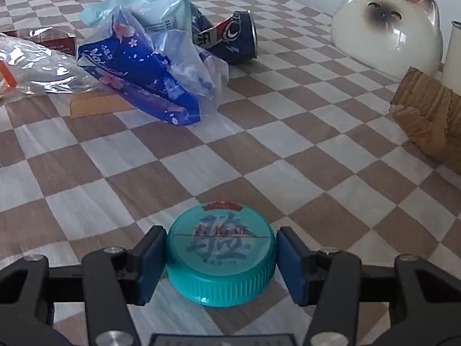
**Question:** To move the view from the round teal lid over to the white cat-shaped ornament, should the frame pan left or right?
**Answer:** right

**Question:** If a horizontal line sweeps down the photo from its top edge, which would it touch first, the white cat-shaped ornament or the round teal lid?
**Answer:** the white cat-shaped ornament

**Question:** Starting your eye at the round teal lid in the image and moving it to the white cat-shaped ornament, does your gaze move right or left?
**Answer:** right

